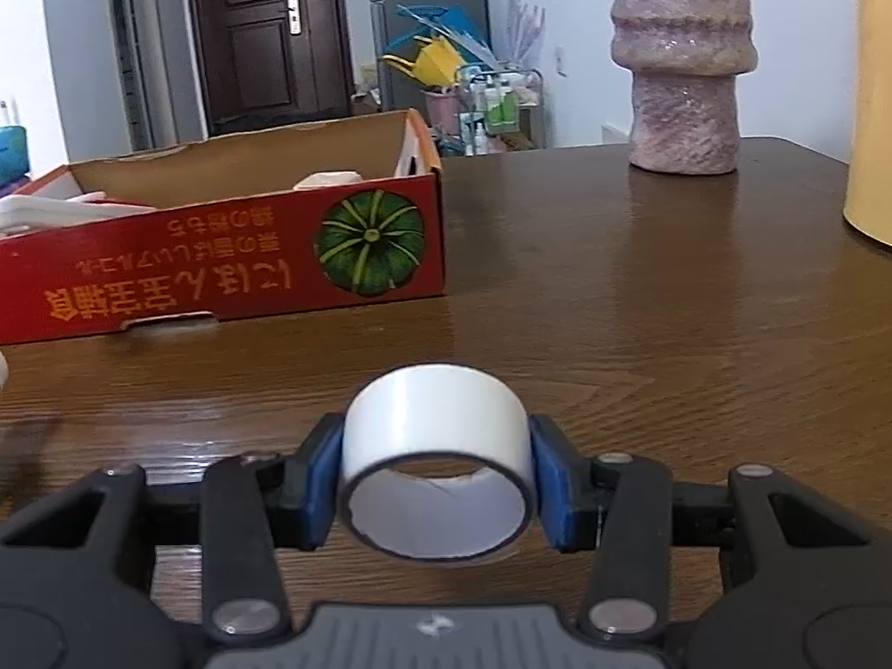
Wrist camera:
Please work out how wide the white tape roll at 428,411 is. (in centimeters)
3.5 cm, roughly.

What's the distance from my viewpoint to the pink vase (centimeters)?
Maybe 47.5 cm.

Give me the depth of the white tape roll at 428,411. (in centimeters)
Maybe 11.6 cm.

